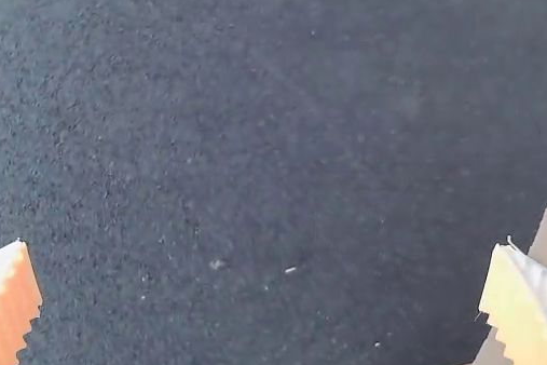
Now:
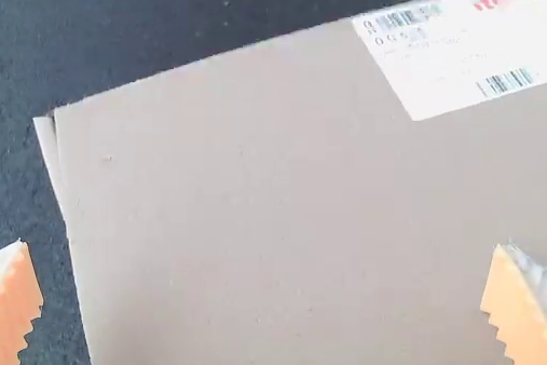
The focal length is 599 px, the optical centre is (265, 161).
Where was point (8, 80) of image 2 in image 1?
[306, 275]
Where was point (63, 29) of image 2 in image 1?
[379, 245]
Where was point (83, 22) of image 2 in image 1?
[402, 245]
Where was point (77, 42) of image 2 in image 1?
[390, 265]
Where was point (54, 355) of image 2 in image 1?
out of view
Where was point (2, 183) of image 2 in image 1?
out of view
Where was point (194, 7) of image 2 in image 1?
hidden
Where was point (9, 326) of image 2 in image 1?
on the gripper
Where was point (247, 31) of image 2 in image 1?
hidden
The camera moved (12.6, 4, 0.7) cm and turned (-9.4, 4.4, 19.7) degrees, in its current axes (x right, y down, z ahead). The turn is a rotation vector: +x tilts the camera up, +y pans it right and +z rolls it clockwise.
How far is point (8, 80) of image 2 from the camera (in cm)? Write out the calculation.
In image 1: (306, 275)
Lens distortion: too large to triangulate
Estimated depth ~ 25.1 cm
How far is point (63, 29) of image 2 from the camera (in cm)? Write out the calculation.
In image 1: (379, 245)
Lens distortion: too large to triangulate
Estimated depth ~ 25.5 cm
